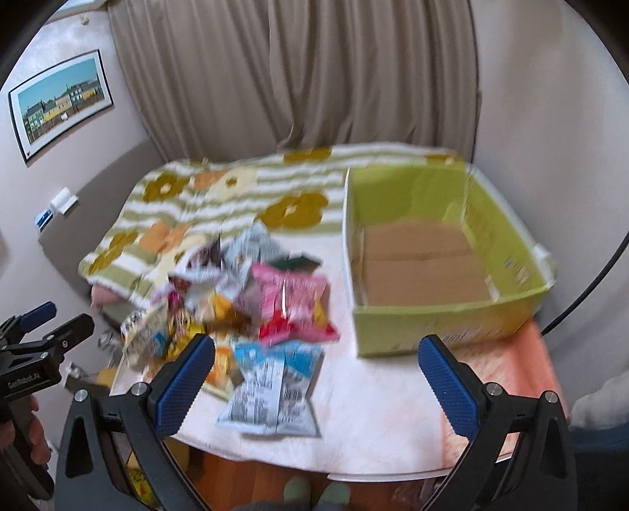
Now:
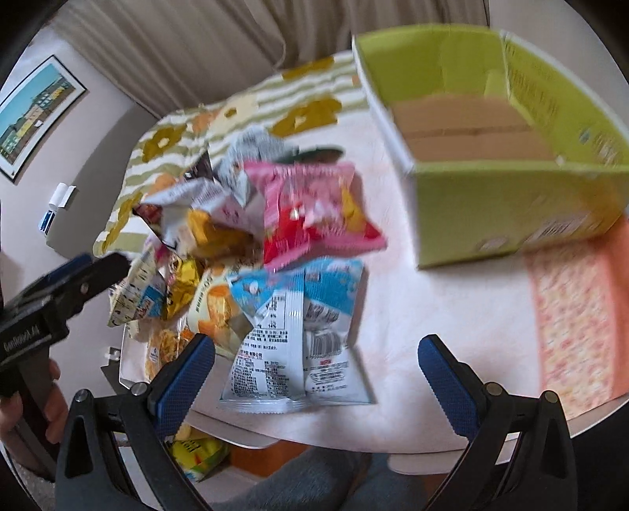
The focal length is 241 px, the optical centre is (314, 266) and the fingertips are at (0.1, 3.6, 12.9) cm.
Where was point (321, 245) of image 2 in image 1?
[296, 333]
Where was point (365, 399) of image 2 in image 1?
[313, 432]
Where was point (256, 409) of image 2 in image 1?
[242, 430]
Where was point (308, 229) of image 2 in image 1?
[290, 324]
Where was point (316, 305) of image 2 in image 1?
[290, 370]
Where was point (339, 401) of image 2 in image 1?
[297, 430]
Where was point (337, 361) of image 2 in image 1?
[299, 405]
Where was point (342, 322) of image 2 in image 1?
[304, 382]
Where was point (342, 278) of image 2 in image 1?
[307, 357]
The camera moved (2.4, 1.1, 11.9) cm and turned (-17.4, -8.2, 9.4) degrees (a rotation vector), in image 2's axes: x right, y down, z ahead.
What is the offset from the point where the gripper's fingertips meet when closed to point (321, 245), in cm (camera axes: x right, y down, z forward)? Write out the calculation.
In image 1: (296, 333)
Lens distortion: small
Without the rotation = (296, 333) rotated by (17.4, 8.2, -9.4) degrees = (336, 258)
Disparity in x = 336 − 321 = 15 px
Pixels from centre = 336 − 314 = 22 px
Depth = (focal length × move right − pixels from centre × move ahead) / disparity = (241 × 2.4 − 22 × 11.9) / 15 = (578.4 − 261.8) / 15 = 316.6 / 15 = 21.1 cm
Right of the camera = (x − centre x) × depth / focal length = (321 − 314) × 21.1 / 241 = 0.6 cm
Down from the camera = (y − centre y) × depth / focal length = (245 − 266) × 21.1 / 241 = -1.8 cm
Offset = (right, down, depth) − fingertips = (0.6, -1.8, 21.1) − (0.1, 3.6, 12.9) = (0.5, -5.4, 8.2) cm
Between the fingers? no
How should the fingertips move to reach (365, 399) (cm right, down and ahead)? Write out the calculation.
In image 1: (313, 432)
Lens distortion: too large to triangulate
Estimated depth ≈ 16.7 cm
Right of the camera ≈ 4.0 cm
Down from the camera ≈ 10.6 cm
Offset = (right, down, depth) − fingertips = (4.0, 10.6, 16.7) − (0.1, 3.6, 12.9) = (3.9, 7.0, 3.8) cm
Between the fingers? no
